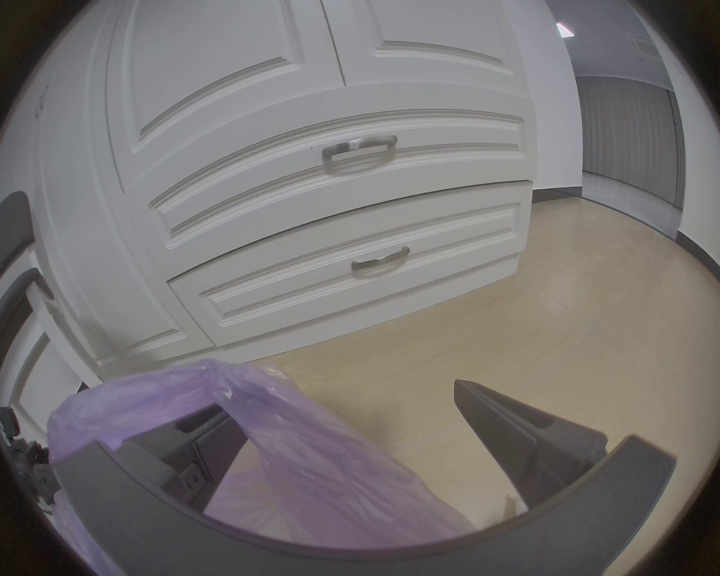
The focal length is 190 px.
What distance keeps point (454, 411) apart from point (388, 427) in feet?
0.345

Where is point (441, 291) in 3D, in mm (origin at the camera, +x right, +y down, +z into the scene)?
(187, 8, 431)

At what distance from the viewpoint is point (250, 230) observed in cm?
26.8

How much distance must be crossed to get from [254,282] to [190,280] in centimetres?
12.6

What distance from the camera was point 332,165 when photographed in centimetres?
24.7

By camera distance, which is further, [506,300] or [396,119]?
[506,300]

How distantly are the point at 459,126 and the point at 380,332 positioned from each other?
424 mm

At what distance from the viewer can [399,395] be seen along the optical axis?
0.298 m

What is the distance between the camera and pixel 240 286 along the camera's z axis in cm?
31.7

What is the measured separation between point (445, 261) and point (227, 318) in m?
0.459

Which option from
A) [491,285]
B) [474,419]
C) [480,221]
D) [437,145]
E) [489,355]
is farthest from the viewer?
[491,285]

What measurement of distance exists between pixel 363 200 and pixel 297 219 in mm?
105

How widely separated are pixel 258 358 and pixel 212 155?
426mm

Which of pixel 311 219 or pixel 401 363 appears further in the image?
pixel 401 363

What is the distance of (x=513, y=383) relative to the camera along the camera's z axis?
0.252 m

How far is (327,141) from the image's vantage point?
228 mm

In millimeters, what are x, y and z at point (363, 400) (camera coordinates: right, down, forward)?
(5, 192, 306)

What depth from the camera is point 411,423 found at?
0.834 ft

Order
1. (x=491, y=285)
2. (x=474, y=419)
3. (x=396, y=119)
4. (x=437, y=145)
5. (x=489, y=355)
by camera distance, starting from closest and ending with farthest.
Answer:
1. (x=474, y=419)
2. (x=396, y=119)
3. (x=437, y=145)
4. (x=489, y=355)
5. (x=491, y=285)

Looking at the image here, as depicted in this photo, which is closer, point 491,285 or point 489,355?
point 489,355

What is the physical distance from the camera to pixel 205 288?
11.79 inches

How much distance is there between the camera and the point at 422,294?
422 mm

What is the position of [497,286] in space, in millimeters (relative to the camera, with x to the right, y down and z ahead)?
(361, -5, 450)
